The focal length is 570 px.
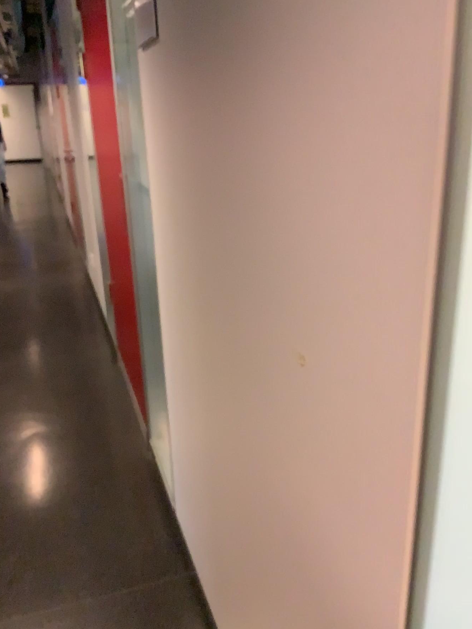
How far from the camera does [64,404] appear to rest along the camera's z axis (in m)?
2.83

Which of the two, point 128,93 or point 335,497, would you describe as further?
point 128,93

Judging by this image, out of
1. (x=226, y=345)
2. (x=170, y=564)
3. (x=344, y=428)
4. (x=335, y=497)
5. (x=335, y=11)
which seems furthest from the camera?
(x=170, y=564)

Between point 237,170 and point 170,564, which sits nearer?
point 237,170

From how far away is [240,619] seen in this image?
1226 millimetres

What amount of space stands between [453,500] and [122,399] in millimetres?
2527

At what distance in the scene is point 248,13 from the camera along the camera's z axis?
2.37 ft

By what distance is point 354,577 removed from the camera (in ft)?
2.11

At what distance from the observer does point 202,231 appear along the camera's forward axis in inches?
42.3

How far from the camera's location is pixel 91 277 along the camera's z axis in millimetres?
4875

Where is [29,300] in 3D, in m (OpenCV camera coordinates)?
(-1.62, -0.11, 4.48)

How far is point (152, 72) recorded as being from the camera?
1353mm

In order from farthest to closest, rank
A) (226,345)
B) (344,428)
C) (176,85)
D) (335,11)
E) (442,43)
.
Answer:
(176,85) > (226,345) > (344,428) > (335,11) > (442,43)

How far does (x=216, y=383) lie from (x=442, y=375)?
0.73 metres

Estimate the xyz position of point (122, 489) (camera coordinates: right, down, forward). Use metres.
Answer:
(-0.43, 0.67, 2.18)

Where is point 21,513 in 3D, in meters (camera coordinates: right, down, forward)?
(-0.77, 0.72, 2.06)

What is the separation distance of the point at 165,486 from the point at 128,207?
1072mm

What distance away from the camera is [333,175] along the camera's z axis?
1.86ft

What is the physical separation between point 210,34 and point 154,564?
5.09 ft

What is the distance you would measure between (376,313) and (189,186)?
70 cm

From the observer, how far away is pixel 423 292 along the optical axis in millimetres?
452

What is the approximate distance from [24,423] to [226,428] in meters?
1.86

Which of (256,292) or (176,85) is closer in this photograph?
(256,292)
